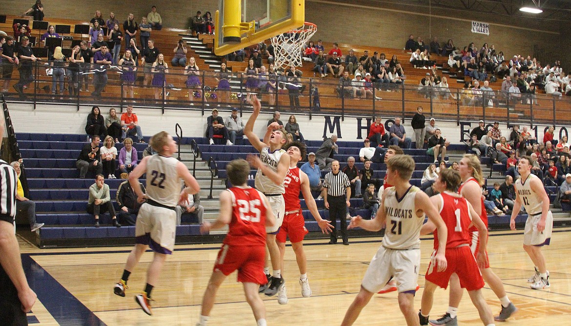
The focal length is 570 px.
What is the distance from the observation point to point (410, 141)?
18.4 metres

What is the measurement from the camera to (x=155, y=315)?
19.5 ft

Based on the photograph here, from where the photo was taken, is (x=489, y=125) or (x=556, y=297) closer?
(x=556, y=297)

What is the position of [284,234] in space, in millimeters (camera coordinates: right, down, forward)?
(-15, 853, 6871)

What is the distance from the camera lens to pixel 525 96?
2141 centimetres

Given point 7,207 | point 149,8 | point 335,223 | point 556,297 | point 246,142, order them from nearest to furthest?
point 7,207 < point 556,297 < point 335,223 < point 246,142 < point 149,8

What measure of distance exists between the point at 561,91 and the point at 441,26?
733 centimetres

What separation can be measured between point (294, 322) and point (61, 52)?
13790mm

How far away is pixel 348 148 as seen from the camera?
58.1 ft

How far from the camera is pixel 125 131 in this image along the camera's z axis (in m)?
15.0

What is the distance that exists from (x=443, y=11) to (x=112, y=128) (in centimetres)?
2213

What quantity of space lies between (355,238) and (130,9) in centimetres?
1594

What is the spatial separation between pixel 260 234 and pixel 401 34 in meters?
27.0

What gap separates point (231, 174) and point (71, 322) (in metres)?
2.27

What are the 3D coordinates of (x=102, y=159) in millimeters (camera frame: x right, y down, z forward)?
(-4271, -85, 13328)

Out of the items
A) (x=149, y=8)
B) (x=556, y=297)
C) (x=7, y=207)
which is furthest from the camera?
(x=149, y=8)

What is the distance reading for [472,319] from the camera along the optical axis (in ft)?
19.5

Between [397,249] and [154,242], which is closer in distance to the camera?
[397,249]

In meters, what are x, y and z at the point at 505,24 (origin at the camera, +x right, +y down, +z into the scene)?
(12.48, -7.85, 32.47)

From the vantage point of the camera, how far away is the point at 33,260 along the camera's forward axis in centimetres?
947

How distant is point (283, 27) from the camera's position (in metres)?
9.37

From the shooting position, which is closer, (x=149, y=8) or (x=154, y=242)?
(x=154, y=242)

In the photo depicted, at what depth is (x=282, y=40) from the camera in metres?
15.5
